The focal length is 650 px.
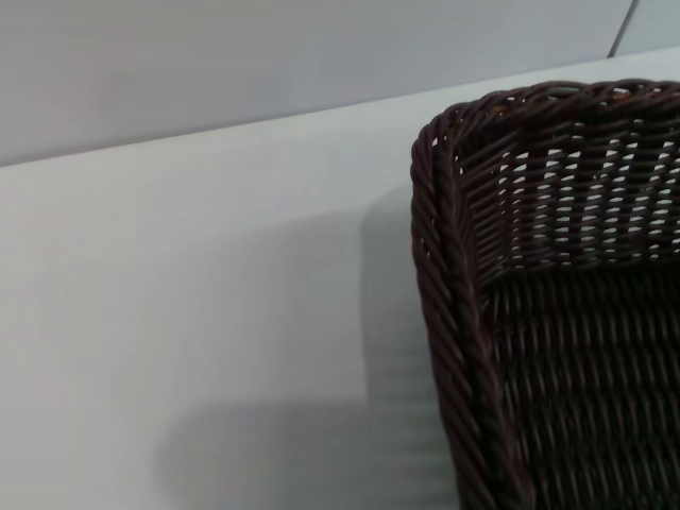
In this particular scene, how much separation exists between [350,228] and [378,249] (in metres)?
0.023

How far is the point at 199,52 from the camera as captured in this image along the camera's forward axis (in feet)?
1.265

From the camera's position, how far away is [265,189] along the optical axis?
1.378 ft

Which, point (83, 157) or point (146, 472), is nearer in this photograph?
point (146, 472)

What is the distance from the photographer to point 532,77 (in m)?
0.456

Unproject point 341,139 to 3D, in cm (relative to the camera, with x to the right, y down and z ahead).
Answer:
(0.6, -8.1, 44.3)

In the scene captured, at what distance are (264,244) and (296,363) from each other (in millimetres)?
82

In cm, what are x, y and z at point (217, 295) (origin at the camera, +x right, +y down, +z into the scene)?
(-6.7, 2.2, 37.6)

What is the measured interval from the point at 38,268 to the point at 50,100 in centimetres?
10.0

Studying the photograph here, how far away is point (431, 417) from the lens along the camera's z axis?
0.339 m

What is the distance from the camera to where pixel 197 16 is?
36.4 centimetres

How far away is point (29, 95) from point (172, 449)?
223 millimetres

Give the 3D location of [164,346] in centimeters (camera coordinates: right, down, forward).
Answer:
(-9.3, 4.9, 35.8)

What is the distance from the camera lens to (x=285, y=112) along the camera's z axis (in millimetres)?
444

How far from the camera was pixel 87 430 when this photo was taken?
0.331 metres

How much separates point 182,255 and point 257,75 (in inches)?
4.84

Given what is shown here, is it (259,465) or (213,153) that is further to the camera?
(213,153)

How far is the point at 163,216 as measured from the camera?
1.340 feet

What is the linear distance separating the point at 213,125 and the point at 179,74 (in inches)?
2.01

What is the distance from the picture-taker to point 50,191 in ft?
1.374
